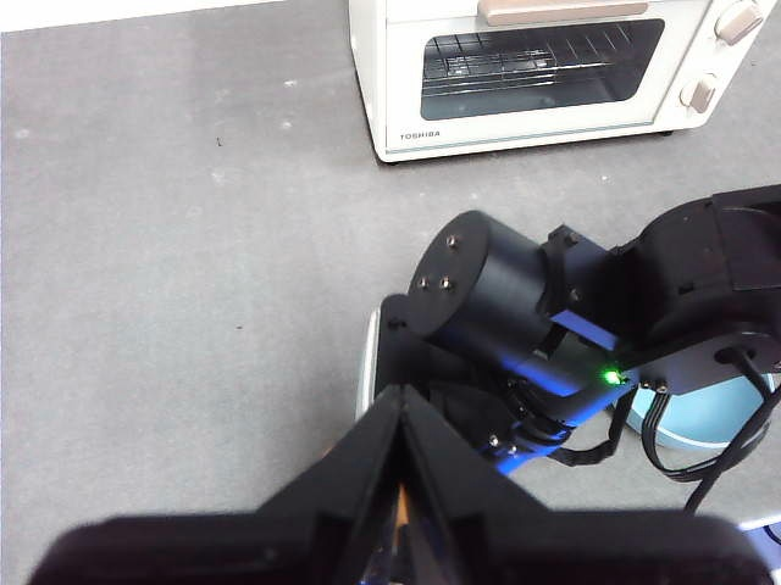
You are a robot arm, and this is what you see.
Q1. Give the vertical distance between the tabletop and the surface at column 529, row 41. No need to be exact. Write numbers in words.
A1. fourteen centimetres

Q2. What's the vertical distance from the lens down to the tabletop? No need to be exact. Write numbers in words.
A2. forty-two centimetres

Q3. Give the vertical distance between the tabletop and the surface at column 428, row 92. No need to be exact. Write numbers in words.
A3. ten centimetres

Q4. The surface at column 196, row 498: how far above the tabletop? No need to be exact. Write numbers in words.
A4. zero centimetres

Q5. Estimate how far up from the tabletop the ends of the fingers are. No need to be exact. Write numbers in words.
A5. thirty centimetres

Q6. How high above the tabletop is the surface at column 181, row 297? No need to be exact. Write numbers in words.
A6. zero centimetres

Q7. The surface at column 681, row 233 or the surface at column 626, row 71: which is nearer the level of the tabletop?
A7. the surface at column 626, row 71

